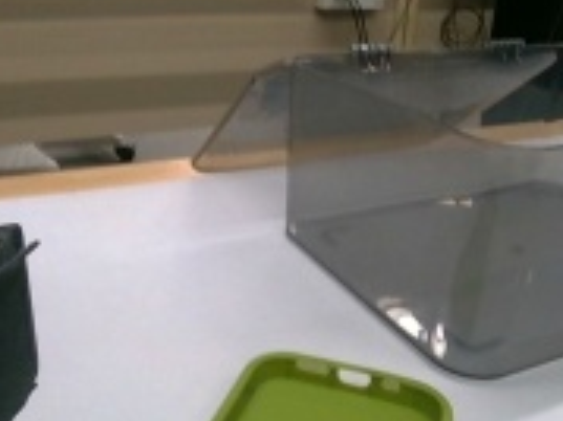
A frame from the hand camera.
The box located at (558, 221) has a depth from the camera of 25.6 centimetres.
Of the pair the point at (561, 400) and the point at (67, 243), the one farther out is the point at (67, 243).
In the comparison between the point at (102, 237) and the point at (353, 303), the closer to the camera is the point at (353, 303).
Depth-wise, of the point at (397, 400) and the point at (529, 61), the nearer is the point at (397, 400).
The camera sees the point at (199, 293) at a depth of 32.4 centimetres.
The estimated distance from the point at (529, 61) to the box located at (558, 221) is 22.3 centimetres.
